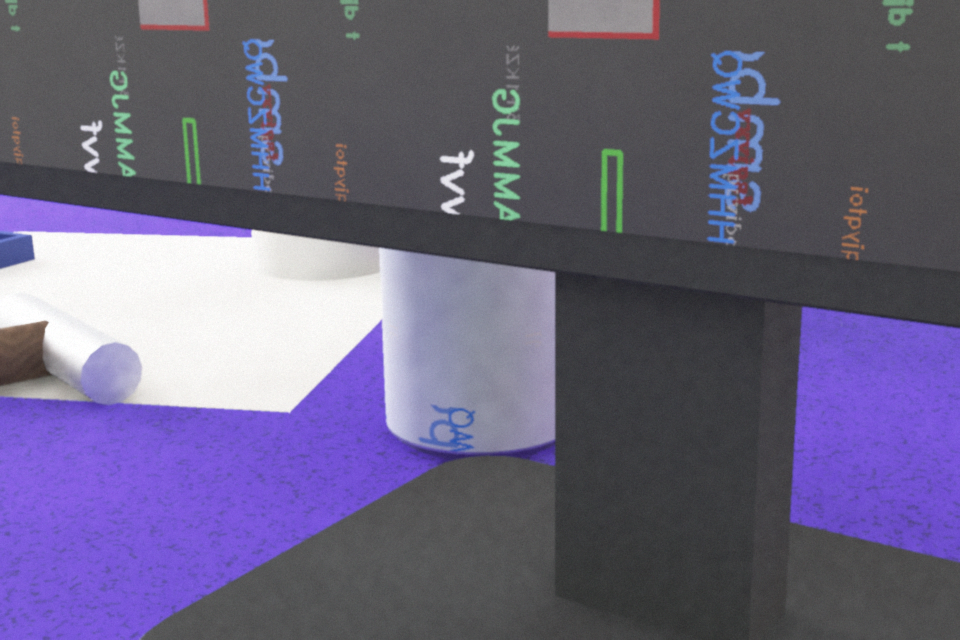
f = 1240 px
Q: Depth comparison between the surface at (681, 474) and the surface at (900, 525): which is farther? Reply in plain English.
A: The surface at (900, 525) is deeper.
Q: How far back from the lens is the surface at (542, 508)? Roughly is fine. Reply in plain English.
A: 15 inches or so.
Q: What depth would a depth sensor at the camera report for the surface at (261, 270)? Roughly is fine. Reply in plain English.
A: Looks like 29 inches.
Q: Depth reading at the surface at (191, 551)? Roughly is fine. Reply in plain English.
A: The surface at (191, 551) sits about 15 inches away.
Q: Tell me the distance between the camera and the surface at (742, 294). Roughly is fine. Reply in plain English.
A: 11 inches, roughly.
